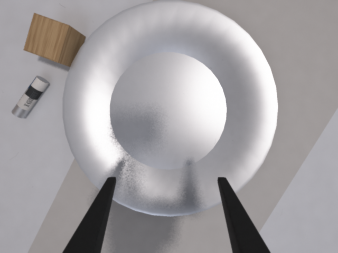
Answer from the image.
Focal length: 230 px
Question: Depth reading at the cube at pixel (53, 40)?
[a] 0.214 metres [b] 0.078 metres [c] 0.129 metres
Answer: [a] 0.214 metres

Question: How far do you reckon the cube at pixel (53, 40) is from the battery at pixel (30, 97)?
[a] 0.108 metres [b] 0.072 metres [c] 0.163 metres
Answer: [b] 0.072 metres

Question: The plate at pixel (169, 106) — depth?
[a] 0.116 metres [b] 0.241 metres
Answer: [b] 0.241 metres

